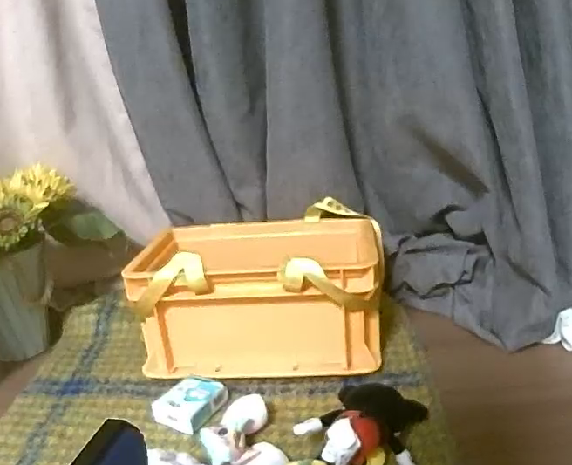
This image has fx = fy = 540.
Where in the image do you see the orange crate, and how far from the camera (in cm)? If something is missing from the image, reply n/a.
(x=261, y=311), 58.6 cm
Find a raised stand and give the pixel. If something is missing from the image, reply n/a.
n/a
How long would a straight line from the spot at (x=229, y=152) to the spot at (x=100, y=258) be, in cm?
~30.3 cm.
